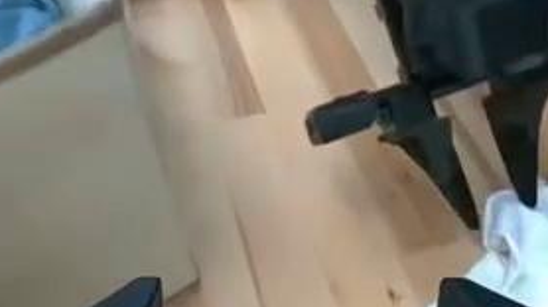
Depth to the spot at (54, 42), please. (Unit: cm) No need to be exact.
23 centimeters
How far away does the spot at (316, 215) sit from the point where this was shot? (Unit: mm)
423 millimeters
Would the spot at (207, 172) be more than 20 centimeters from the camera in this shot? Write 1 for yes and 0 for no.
1
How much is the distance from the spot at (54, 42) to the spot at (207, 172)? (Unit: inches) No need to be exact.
9 inches
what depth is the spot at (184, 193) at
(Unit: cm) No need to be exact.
44 centimeters
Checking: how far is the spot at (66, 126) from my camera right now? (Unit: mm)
253 millimeters
